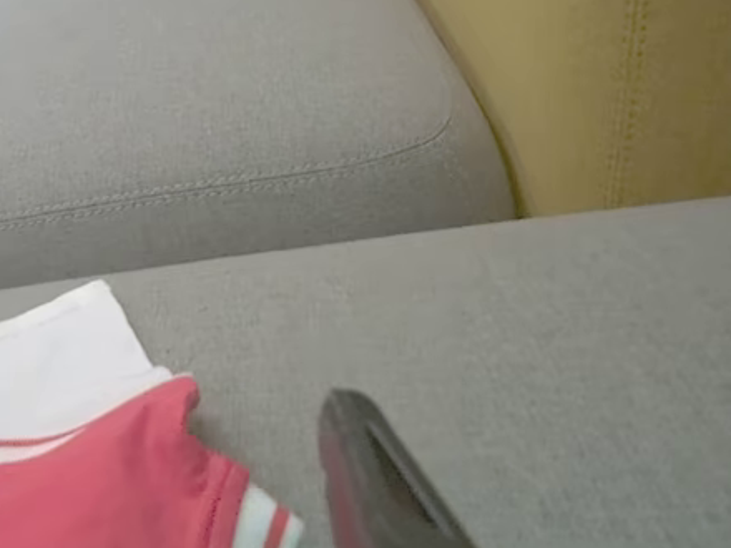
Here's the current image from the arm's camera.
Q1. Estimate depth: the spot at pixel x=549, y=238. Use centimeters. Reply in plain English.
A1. The camera is separated from the spot at pixel x=549, y=238 by 34.1cm.

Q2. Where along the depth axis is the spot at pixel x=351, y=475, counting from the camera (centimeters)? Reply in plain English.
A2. Seen from the camera, the spot at pixel x=351, y=475 lies at a depth of 9.5cm.

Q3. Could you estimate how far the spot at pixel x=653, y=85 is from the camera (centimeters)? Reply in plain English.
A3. The spot at pixel x=653, y=85 appears at a camera distance of 45.0cm.

